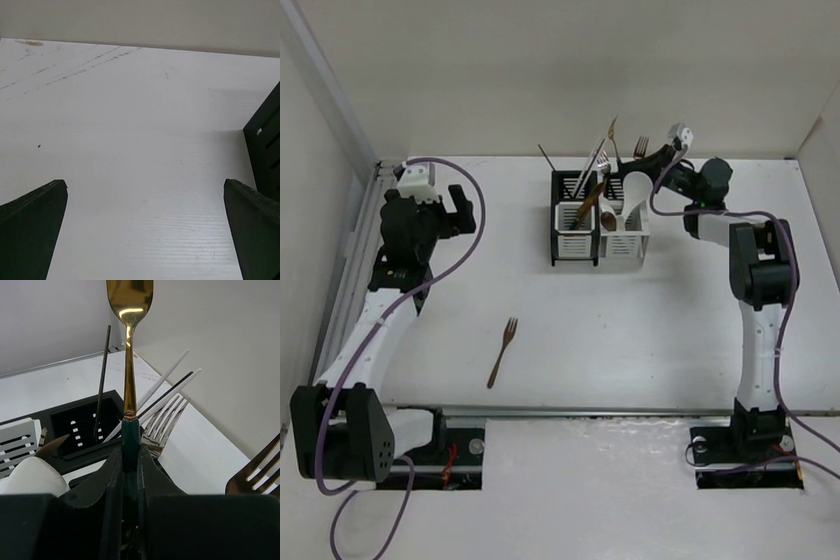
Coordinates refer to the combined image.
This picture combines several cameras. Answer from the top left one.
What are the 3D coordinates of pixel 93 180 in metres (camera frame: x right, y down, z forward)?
(-0.064, 0.057, 0.387)

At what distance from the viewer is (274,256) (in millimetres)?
82

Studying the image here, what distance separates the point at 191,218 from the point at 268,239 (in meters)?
0.295

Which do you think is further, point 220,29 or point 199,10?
point 220,29

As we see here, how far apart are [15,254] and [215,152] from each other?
36.9cm

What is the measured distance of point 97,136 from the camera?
42.3 centimetres

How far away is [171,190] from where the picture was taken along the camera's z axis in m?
0.389

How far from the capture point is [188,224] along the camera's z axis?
0.367m

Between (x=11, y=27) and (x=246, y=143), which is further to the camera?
(x=11, y=27)

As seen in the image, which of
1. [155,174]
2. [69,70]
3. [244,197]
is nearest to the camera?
[244,197]

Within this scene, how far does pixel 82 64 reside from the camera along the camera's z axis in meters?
0.490

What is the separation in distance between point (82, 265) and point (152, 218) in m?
0.105

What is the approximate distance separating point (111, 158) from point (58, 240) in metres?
0.133

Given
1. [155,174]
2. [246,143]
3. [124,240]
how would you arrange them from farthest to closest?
[246,143] > [155,174] > [124,240]

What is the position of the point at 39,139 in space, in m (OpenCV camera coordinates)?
(-0.146, 0.000, 0.412)

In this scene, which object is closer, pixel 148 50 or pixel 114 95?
pixel 114 95

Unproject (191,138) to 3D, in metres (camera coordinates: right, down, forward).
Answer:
(0.081, -0.003, 0.436)

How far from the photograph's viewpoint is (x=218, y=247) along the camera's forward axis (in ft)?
1.164

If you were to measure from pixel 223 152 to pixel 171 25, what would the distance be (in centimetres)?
23.9

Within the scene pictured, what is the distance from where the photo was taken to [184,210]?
0.376 metres

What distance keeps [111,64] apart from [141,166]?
201 mm

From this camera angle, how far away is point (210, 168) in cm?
41.2

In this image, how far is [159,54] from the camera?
1.703ft
